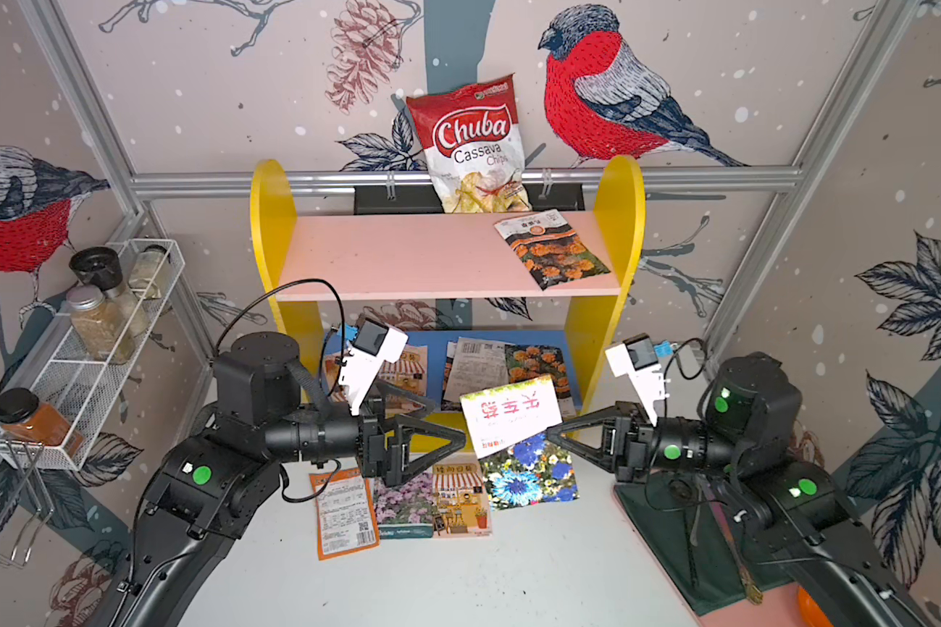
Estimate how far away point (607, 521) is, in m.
0.954
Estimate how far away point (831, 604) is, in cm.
44.6
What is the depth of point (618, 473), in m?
0.550
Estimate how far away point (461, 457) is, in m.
0.512
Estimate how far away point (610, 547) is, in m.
0.921
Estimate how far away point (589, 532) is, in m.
0.937
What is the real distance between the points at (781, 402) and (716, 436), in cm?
8.1
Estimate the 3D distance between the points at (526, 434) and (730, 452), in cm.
20.4
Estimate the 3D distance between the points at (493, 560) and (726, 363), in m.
0.545
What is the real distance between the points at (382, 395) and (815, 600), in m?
0.453
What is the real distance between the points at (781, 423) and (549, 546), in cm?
53.4
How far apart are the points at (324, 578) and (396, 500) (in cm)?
18.2
